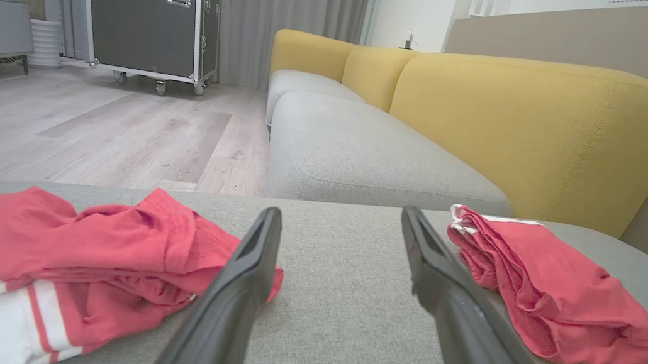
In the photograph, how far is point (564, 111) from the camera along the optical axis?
0.69 meters

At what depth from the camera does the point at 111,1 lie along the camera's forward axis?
206.3 cm

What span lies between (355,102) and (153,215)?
1.40 m

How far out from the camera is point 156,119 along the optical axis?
1823mm

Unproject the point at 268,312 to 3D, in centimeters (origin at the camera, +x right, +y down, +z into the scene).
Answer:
(-4.0, 9.6, 22.5)

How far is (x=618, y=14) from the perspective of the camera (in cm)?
86.7

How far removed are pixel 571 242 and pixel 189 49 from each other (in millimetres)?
2481

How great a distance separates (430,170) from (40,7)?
316.5 cm

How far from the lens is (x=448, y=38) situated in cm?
176.7

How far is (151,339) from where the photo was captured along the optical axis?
0.623ft

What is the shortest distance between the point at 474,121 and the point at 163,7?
2169 millimetres

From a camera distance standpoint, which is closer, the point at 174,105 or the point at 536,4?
the point at 536,4

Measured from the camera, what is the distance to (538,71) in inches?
31.51

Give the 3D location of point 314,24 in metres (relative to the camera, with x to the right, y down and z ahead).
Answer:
(-0.099, -1.679, 3.325)

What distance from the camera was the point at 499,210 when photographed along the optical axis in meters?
0.72

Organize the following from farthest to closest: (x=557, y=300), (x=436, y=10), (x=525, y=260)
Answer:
(x=436, y=10)
(x=525, y=260)
(x=557, y=300)

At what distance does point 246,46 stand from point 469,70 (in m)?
2.79

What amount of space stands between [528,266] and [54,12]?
12.789 ft

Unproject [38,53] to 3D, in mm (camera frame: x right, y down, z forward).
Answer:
(-2160, -972, 2361)

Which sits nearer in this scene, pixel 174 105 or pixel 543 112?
pixel 543 112

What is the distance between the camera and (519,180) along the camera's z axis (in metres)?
0.77

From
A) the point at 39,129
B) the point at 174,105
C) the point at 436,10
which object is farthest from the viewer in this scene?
the point at 174,105

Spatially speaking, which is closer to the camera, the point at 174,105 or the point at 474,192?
the point at 474,192
